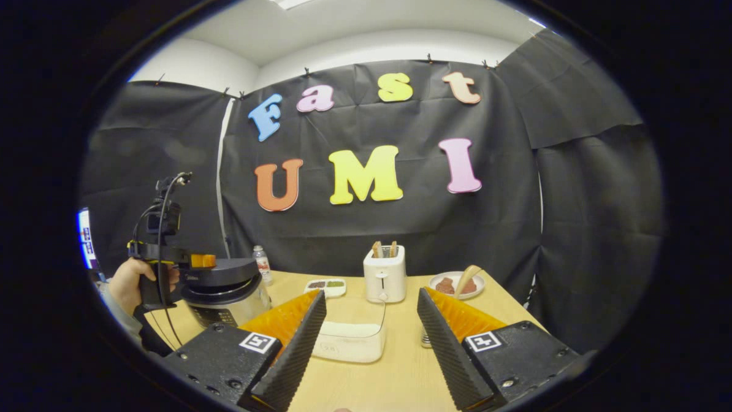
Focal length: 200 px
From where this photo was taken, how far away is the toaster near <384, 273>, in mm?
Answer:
About 548 mm.
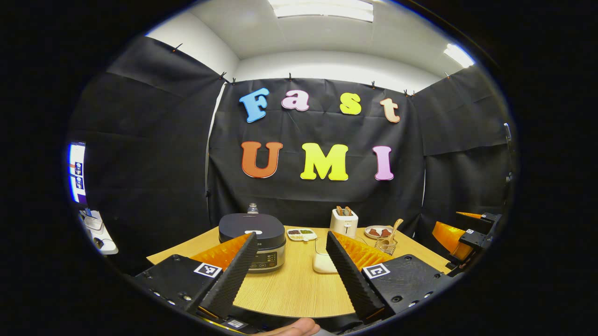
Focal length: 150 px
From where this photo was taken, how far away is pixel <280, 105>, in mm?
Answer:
About 1052 mm.
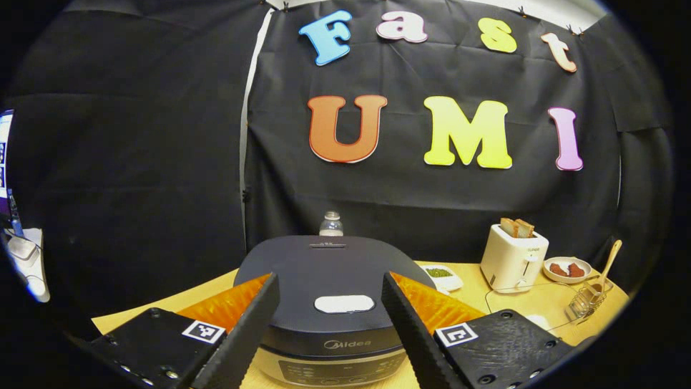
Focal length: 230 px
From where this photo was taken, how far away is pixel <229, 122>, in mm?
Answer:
About 798 mm.
